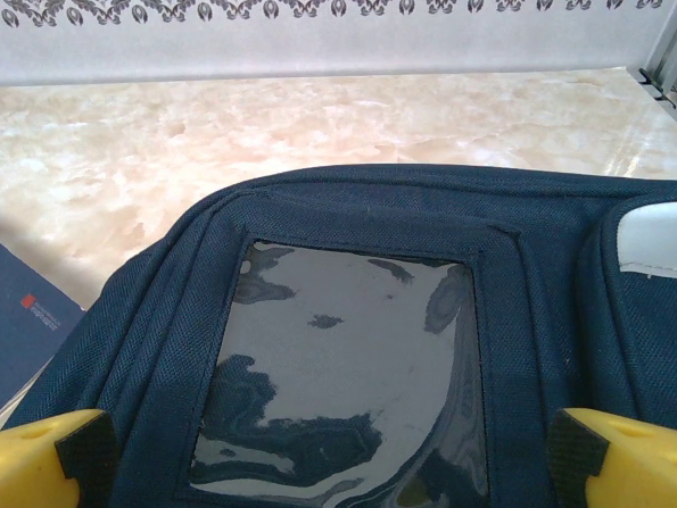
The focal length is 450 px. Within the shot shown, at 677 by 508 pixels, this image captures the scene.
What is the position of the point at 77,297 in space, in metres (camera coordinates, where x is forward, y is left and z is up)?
(0.227, 0.135, -0.022)

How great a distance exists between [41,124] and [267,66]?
20.0cm

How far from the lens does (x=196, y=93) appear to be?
380 mm

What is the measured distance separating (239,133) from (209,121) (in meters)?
0.032

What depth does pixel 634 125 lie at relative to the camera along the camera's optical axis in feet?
1.090

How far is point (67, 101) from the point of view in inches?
14.79

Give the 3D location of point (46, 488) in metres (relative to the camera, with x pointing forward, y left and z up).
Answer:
(0.072, 0.048, -0.039)

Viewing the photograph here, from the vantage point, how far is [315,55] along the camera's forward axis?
1.382ft

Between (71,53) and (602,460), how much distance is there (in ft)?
1.670

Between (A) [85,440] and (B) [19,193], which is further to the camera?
(B) [19,193]

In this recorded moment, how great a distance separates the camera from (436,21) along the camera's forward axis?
0.400 m

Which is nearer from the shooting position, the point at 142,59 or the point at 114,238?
the point at 114,238

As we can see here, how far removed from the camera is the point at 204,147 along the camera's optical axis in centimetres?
32.3

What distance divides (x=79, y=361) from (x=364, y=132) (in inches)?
9.79

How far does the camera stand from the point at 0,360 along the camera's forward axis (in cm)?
18.4

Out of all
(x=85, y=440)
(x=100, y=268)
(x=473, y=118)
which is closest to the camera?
(x=85, y=440)

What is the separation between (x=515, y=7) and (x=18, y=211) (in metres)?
0.418

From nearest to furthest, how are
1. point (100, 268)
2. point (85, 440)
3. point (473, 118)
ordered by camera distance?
point (85, 440) < point (100, 268) < point (473, 118)

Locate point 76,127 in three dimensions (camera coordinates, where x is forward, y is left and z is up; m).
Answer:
(0.346, 0.205, 0.099)

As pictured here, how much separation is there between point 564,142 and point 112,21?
39.5cm

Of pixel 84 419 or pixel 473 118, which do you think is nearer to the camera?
pixel 84 419

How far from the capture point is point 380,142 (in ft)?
1.059

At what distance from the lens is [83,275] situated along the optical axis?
238 millimetres
